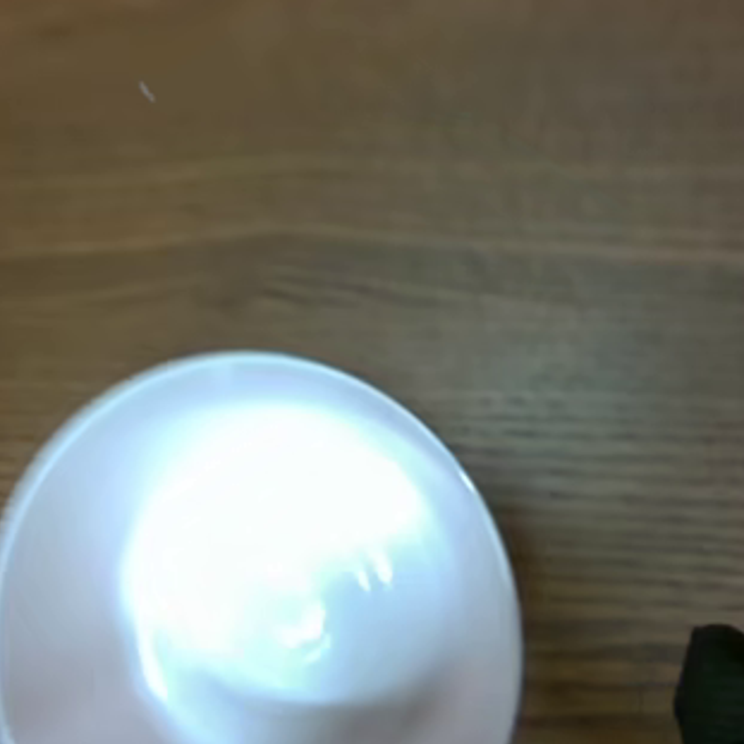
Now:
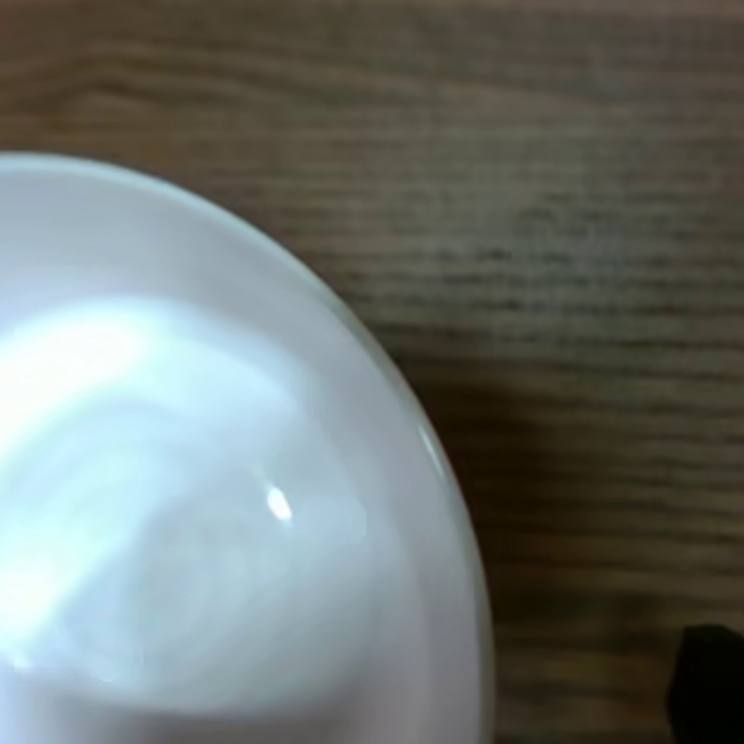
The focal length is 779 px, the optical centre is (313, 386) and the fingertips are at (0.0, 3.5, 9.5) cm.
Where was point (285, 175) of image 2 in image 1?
[383, 351]
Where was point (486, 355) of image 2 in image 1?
[513, 465]
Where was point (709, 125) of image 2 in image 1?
[647, 323]
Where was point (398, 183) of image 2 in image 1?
[455, 356]
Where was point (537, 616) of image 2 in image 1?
[549, 635]
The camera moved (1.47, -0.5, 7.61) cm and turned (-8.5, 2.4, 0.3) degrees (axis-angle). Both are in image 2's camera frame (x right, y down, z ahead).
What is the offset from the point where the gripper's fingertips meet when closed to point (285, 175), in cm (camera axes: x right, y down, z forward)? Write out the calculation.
Same point in image 1: (383, 351)
Lens distortion: small
Without the rotation = (383, 351) rotated by (8.5, -2.4, -0.3) degrees = (351, 234)
Disparity in x = 351 - 285 = 66 px
Pixels from centre = 351 - 313 = 38 px
Depth = (focal length · move right - pixels from centre · move ahead) / disparity = (779 · 1.47 - 38 · 7.61) / 66 = (1145.13 - 289.18) / 66 = 855.95 / 66 = 13.0 cm
Right of the camera = (x - centre x) · depth / focal length = (285 - 313) · 13.0 / 779 = -0.5 cm
Down from the camera = (y - centre y) · depth / focal length = (175 - 386) · 13.0 / 779 = -3.5 cm
Offset = (right, down, depth) - fingertips = (-0.5, -3.5, 13.0) - (0.0, 3.5, 9.5) = (-0.5, -7.0, 3.5) cm
Is that point where the fingertips would close? no
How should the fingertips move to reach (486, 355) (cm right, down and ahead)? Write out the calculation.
Same point in image 1: (513, 465)
Lens distortion: small
Without the rotation = (513, 465) rotated by (8.5, -2.4, -0.3) degrees = (478, 348)
Disparity in x = 478 - 486 = -8 px, too small to triangulate
Estimated depth ≈ 12.8 cm
Right of the camera = (x - centre x) · depth / focal length = (486 - 313) · 12.8 / 779 = 2.8 cm
Down from the camera = (y - centre y) · depth / focal length = (355 - 386) · 12.8 / 779 = -0.5 cm
Offset = (right, down, depth) - fingertips = (2.8, -0.5, 12.8) - (0.0, 3.5, 9.5) = (2.8, -4.0, 3.3) cm
Is that point where the fingertips would close? no
